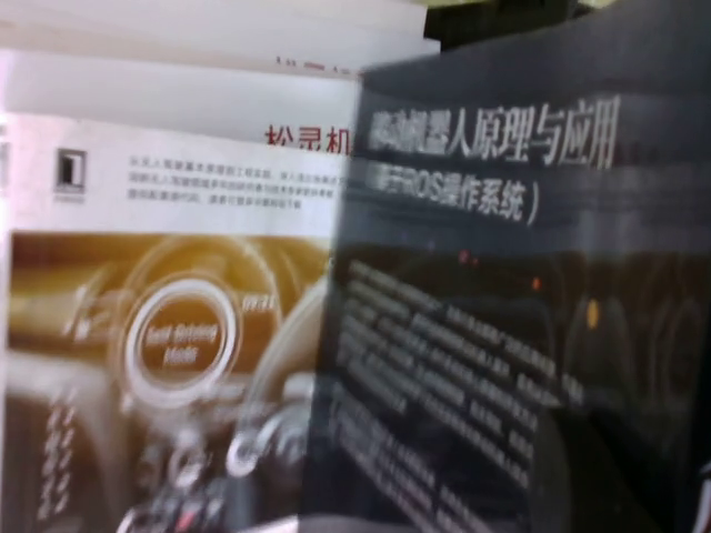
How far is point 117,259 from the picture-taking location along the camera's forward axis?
18.6 centimetres

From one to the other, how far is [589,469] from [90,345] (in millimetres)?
140

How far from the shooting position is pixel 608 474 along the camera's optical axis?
0.295 ft

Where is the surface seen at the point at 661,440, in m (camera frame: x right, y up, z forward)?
(0.051, -0.027, 0.109)

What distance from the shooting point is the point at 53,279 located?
0.177m

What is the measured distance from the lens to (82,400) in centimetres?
18.8

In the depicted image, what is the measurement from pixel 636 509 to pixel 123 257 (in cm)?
14.6

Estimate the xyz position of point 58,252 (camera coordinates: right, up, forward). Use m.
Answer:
(-0.075, 0.006, 0.176)

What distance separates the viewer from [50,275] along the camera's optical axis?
176 millimetres

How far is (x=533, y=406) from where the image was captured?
0.136 metres

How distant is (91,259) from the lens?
0.596 ft

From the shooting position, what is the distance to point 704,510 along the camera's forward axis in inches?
3.86

